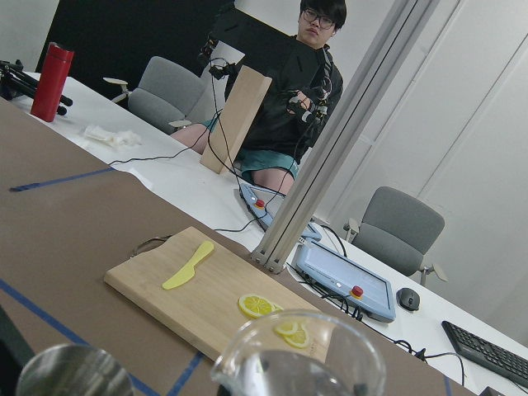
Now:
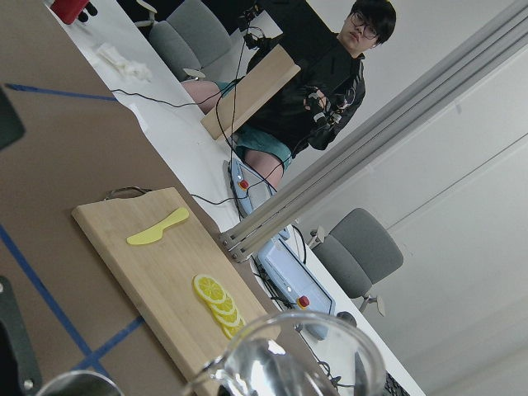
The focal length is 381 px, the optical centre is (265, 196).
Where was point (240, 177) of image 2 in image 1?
[254, 198]
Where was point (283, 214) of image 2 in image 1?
[300, 215]
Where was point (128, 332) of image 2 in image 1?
[191, 369]
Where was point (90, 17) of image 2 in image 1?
[68, 108]
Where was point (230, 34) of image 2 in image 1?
[200, 76]
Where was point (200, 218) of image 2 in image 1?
[225, 245]
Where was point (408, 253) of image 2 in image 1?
[447, 212]
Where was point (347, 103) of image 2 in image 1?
[327, 92]
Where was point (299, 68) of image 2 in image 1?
[270, 79]
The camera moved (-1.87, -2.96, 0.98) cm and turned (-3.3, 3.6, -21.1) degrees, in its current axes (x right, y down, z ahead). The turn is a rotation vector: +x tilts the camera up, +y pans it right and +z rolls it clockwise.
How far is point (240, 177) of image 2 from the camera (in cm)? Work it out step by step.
Same point in image 1: (254, 198)
Lens distortion: small
Without the rotation = (254, 198) rotated by (3.3, -3.6, 21.1) degrees = (234, 168)
Shift in y = 168 - 177 = -9 px, too small to triangulate
Depth by eye ≈ 127.5 cm
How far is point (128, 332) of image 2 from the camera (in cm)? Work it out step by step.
Same point in image 1: (191, 369)
Lens distortion: small
Without the rotation = (191, 369) rotated by (3.3, -3.6, 21.1) degrees = (115, 305)
Shift in y = 305 - 332 = -27 px
Pixels from centre = 305 - 196 = 109 px
Depth = (focal length × move down - pixels from centre × move ahead) / shift = (381 × (-2.96) - 109 × 0.98) / (-27) = (-1127.76 - 106.82) / (-27) = -1234.58 / (-27) = 45.7 cm
